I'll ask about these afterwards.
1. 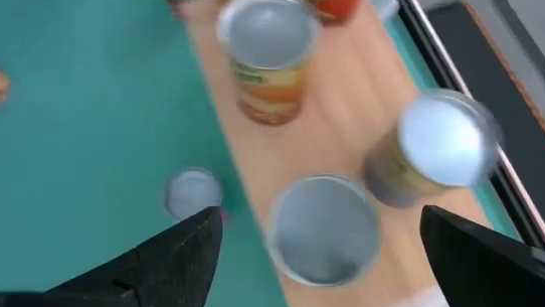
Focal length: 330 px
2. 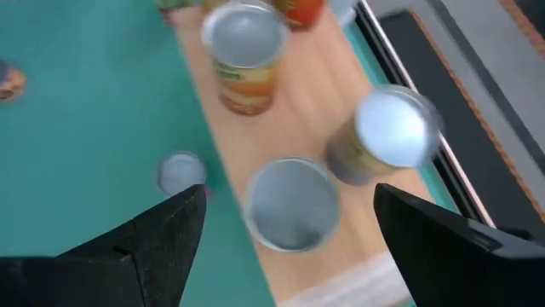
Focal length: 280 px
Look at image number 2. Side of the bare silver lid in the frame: right.
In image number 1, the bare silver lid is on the right.
